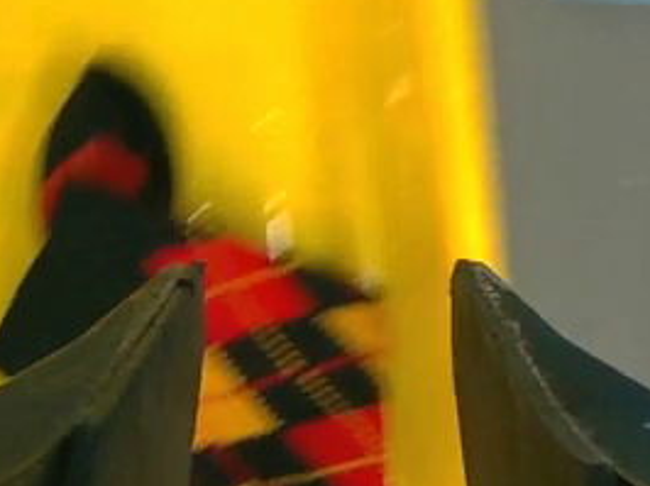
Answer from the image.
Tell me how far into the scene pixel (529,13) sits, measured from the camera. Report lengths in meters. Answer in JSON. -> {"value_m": 0.341}
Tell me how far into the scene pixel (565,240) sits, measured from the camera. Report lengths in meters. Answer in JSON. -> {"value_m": 0.352}
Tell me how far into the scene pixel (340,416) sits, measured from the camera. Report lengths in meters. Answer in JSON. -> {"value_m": 0.298}
